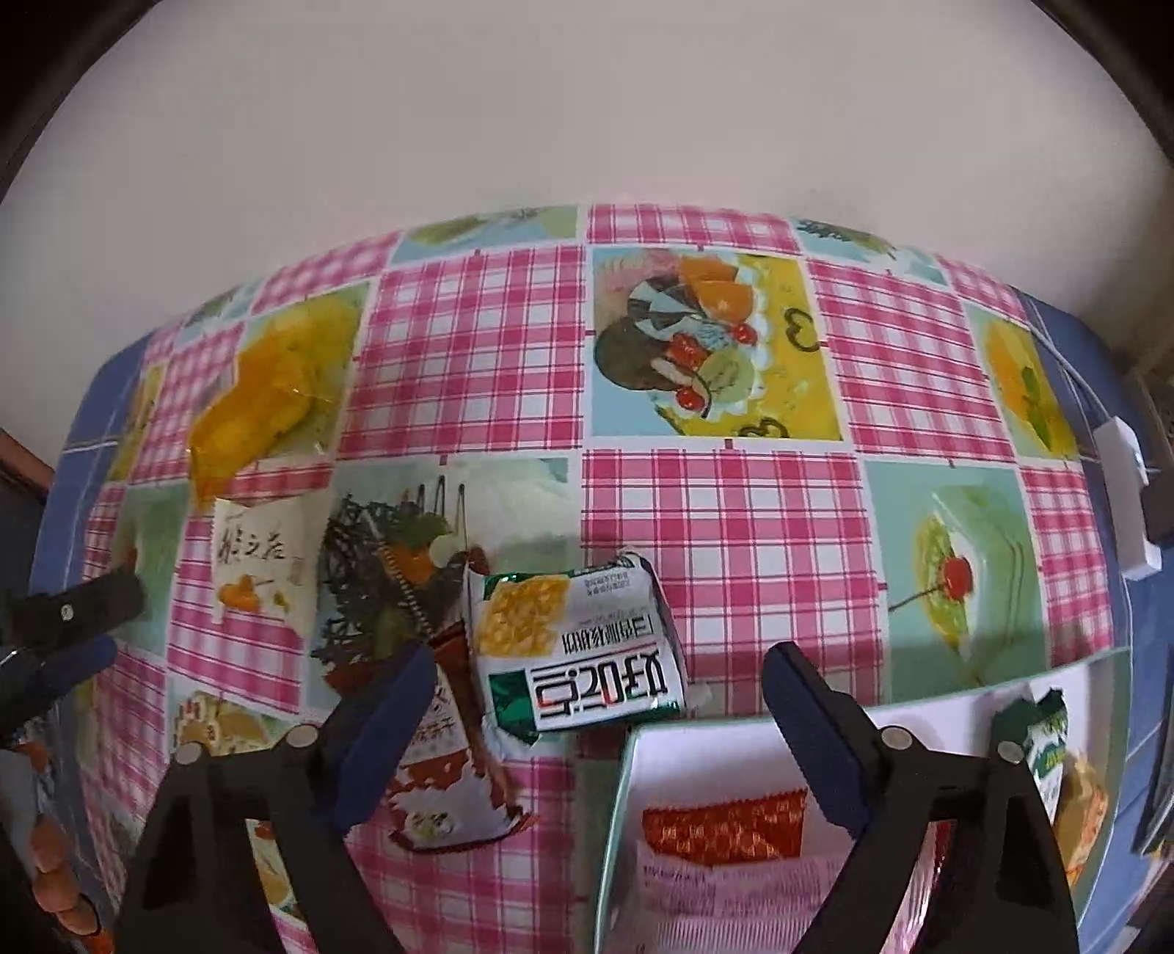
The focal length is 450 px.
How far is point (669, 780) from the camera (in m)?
0.141
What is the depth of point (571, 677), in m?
0.135
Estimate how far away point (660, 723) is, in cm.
12.8
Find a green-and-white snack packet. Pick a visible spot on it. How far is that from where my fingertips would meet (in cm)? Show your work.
Where the fingertips would meet: pixel (598, 641), depth ~ 12.9 cm
Green-and-white snack packet: pixel (580, 647), depth ~ 13.8 cm
Forward = object depth - fingertip depth = 13.8 - 12.9 = 0.9 cm
Right of the fingertips ~ -0.5 cm
Down from the fingertips ~ 0.5 cm
Straight-line distance = sqrt(forward**2 + right**2 + down**2) = sqrt(0.9**2 + (-0.5)**2 + 0.5**2) = 1.1 cm
